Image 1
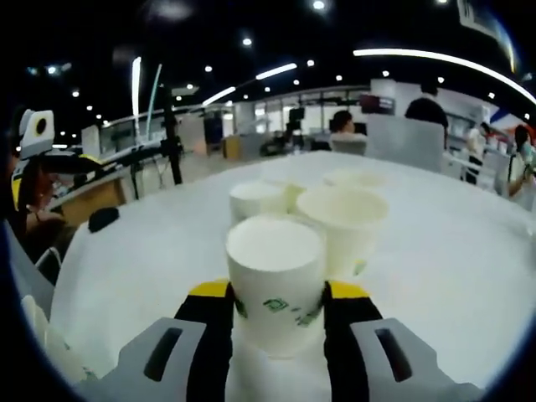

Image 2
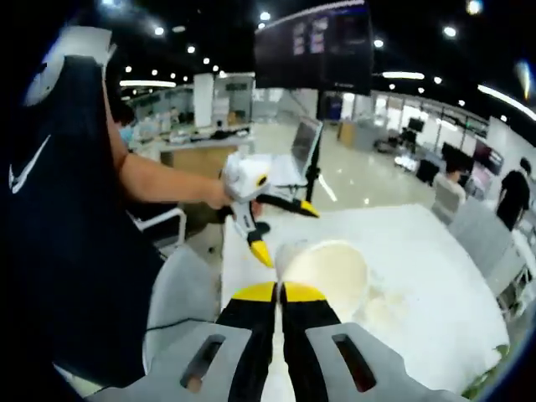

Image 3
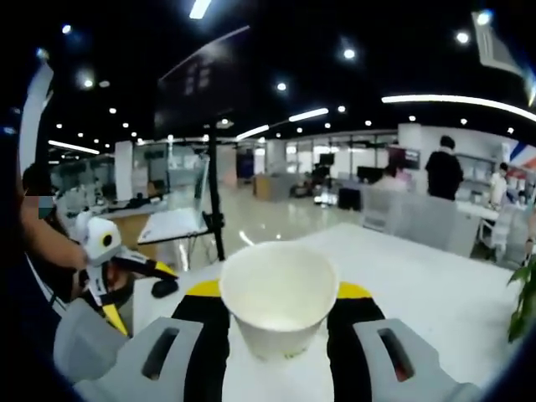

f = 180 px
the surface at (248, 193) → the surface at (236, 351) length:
5982 millimetres
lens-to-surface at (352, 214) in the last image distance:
4208 millimetres
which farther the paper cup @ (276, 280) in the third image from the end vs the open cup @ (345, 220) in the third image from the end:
The open cup
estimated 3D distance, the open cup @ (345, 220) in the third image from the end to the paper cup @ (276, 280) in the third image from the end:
62 millimetres
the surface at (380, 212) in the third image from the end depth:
113 millimetres
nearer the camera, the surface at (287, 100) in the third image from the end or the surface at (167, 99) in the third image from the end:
The surface at (167, 99) in the third image from the end
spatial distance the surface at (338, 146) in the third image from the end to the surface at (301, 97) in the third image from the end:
4096 millimetres
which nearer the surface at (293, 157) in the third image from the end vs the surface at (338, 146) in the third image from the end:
The surface at (293, 157) in the third image from the end
